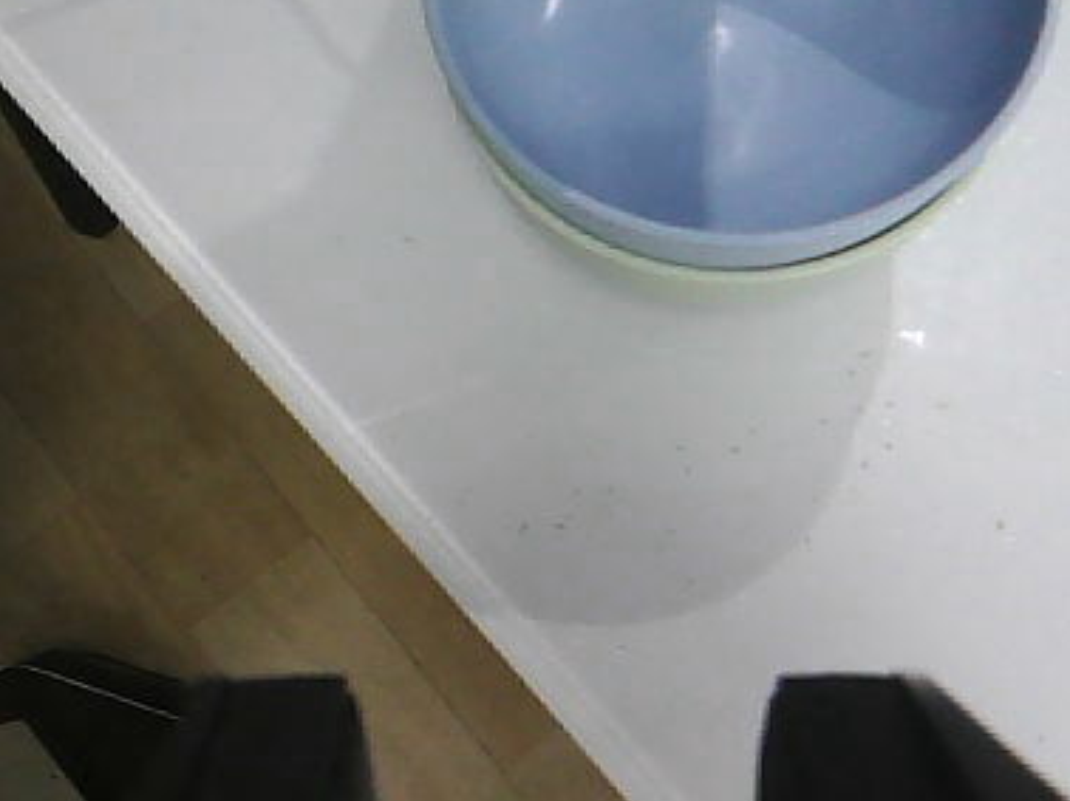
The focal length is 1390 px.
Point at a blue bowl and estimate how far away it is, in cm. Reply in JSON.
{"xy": [740, 41], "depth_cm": 36.9}
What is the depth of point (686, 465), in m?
0.351
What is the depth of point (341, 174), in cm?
38.2
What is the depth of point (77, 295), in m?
1.294
